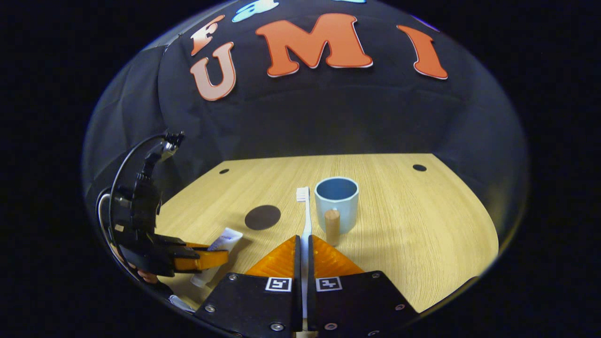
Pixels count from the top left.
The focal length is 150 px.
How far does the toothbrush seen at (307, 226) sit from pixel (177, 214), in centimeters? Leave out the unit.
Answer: 55.0
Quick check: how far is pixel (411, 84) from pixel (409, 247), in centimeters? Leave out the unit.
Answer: 58.2
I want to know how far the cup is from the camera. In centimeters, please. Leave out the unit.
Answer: 23.9
